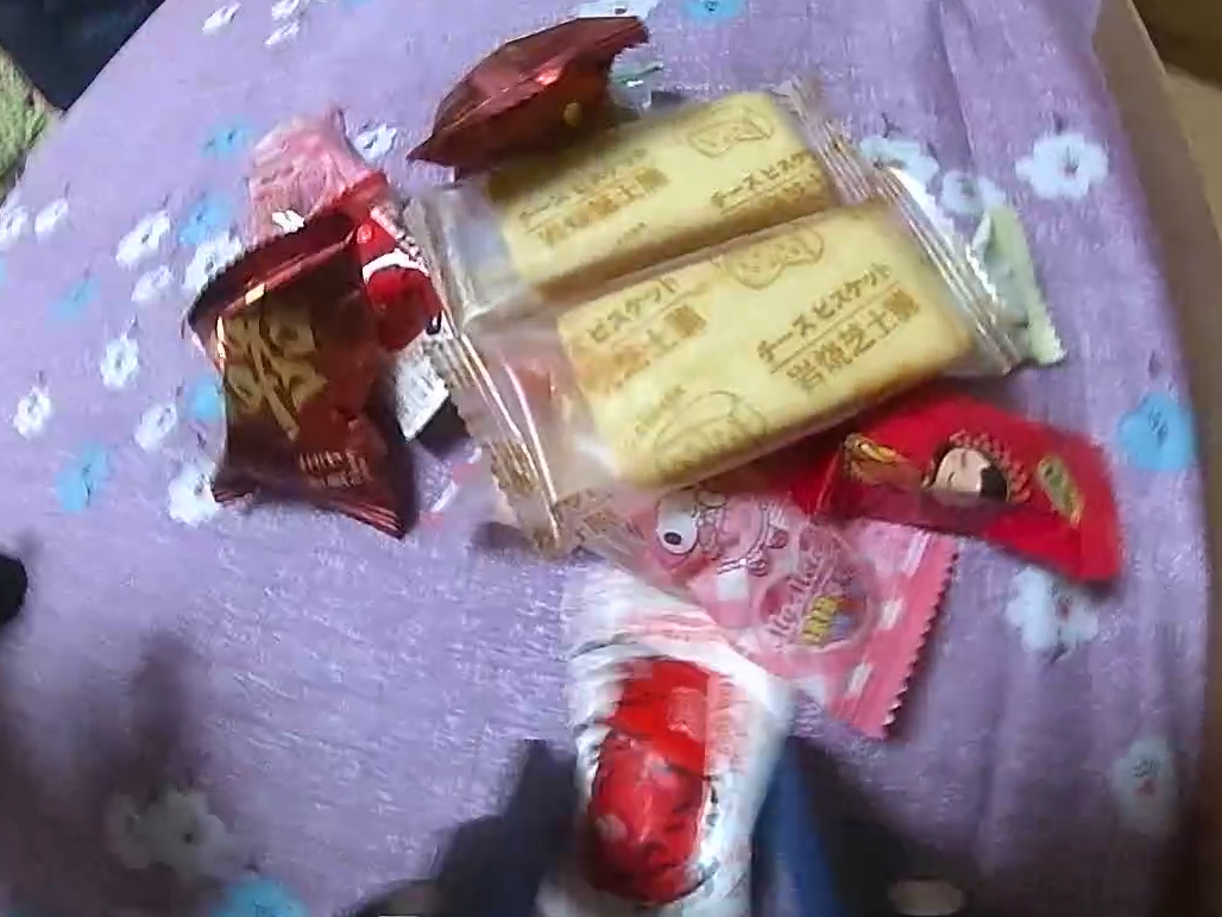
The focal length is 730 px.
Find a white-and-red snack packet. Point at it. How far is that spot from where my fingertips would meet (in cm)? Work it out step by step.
Where the fingertips would meet: at (672, 768), depth: about 12.9 cm
White-and-red snack packet: at (681, 726), depth: about 11.9 cm
Forward = object depth - fingertip depth = 11.9 - 12.9 = -1.0 cm
Right of the fingertips: about 0.1 cm
Down from the fingertips: about -1.0 cm
Total distance = sqrt(forward^2 + right^2 + down^2) = sqrt((-1.0)^2 + 0.1^2 + (-1.0)^2) = 1.4 cm
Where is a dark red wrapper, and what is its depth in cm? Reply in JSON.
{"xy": [939, 458], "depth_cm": 11.7}
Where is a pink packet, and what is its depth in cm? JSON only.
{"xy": [820, 602], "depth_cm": 12.1}
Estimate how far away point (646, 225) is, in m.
0.127
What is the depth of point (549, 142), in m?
0.132
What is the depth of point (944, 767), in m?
0.121
